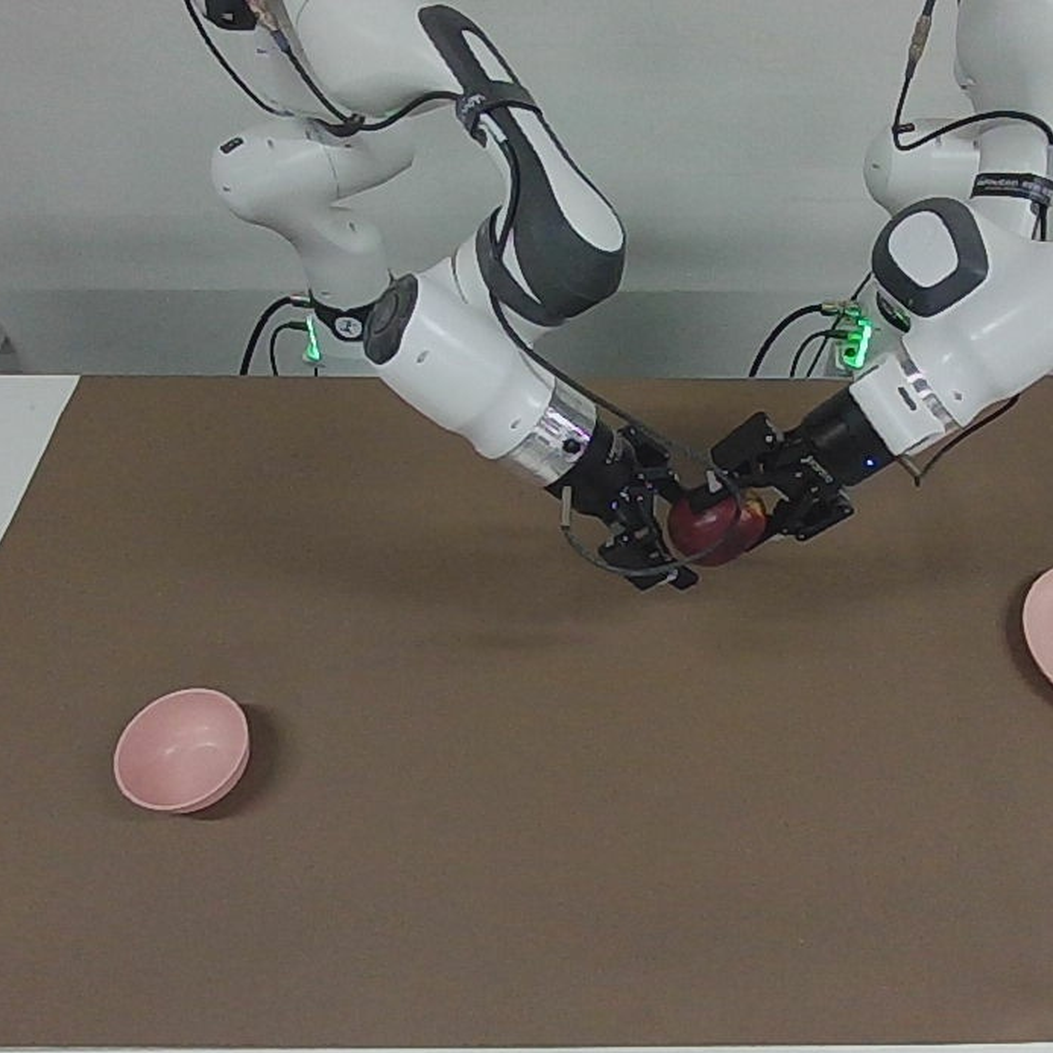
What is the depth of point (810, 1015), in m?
0.790
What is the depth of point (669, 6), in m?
1.480
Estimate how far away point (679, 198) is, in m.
1.758
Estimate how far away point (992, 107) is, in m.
0.807
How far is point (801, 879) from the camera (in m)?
0.858
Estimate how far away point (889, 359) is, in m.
0.720
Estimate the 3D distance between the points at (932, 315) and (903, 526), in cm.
42.3
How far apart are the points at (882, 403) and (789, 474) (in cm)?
11.8
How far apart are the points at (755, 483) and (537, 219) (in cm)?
28.0
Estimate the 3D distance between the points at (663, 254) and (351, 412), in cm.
88.3
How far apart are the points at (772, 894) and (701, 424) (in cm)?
58.9
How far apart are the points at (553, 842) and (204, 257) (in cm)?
148.9
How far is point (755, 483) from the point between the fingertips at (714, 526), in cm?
7.2
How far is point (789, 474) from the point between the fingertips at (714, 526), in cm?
9.4
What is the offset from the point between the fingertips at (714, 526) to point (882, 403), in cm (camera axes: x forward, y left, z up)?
-16.0, -10.6, 8.7
